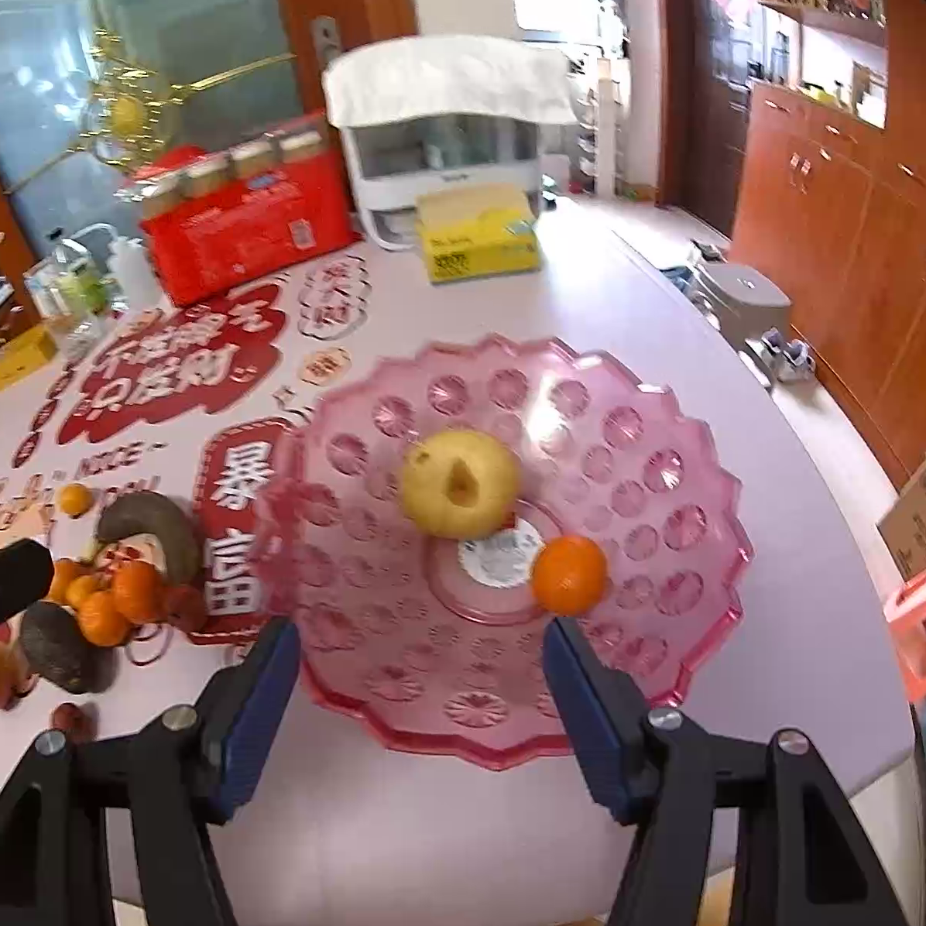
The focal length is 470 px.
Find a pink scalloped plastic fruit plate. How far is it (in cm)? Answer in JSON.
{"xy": [420, 632], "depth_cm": 25.7}
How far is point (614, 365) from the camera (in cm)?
29.2
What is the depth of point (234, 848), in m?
0.204
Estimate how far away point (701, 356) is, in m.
0.388
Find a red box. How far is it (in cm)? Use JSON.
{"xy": [262, 223], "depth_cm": 54.1}
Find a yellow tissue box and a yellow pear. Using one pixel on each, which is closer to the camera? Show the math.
Yellow tissue box: pixel (472, 230), depth ≈ 47.6 cm
Yellow pear: pixel (459, 478), depth ≈ 27.0 cm
Depths: 27.0 < 47.6
Answer: yellow pear
